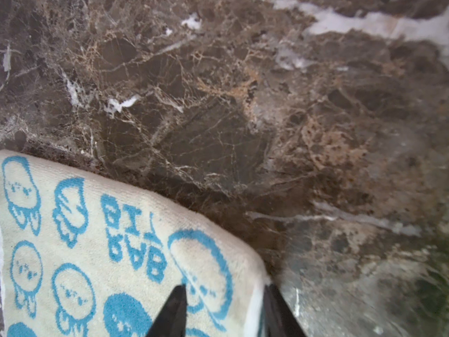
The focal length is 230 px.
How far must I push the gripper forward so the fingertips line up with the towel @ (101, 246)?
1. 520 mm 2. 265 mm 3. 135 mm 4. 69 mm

4. 69 mm

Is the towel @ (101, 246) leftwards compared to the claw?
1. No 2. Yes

2. Yes

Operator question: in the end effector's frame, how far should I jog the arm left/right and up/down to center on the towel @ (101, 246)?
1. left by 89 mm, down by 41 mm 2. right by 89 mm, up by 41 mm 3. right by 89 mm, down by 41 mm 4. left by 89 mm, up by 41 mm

1. left by 89 mm, down by 41 mm

